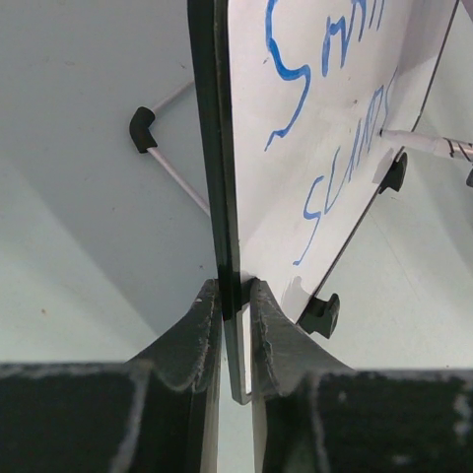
> i need the depth for the whiteboard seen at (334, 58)
5.5 inches
> Are the gripper fingertips closer than 10 inches to the white marker? Yes or no?
Yes
> side-to-side offset of the whiteboard from fingertips
1.2 inches to the right
